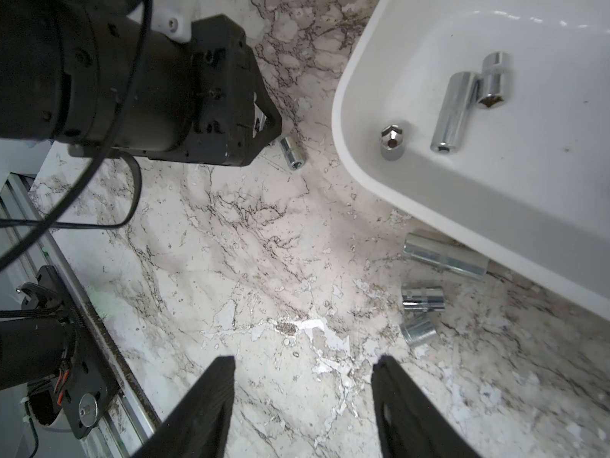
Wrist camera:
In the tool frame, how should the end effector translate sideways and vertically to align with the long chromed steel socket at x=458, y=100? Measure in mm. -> 105 right and 82 up
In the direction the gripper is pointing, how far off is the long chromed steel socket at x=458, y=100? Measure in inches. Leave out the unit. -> 4.8
